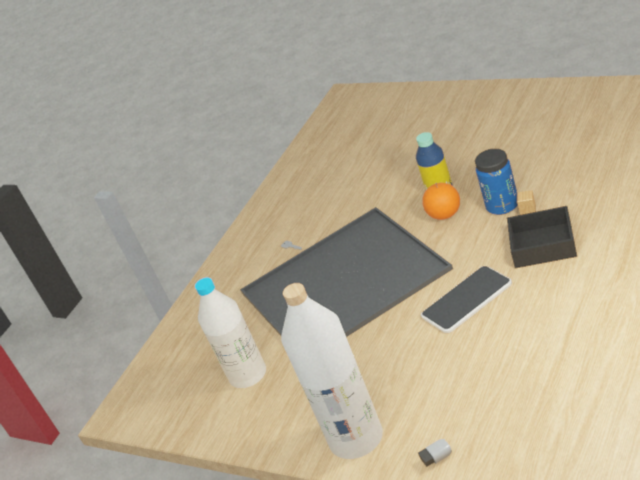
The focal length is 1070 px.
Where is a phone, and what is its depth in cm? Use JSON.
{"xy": [466, 299], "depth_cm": 181.6}
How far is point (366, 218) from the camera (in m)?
2.094
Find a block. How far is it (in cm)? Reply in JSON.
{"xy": [526, 202], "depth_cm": 193.0}
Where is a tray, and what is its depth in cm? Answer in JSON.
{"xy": [541, 237], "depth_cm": 189.0}
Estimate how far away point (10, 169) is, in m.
4.762
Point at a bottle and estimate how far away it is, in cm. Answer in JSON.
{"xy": [229, 336], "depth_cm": 175.6}
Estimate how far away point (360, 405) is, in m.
1.578
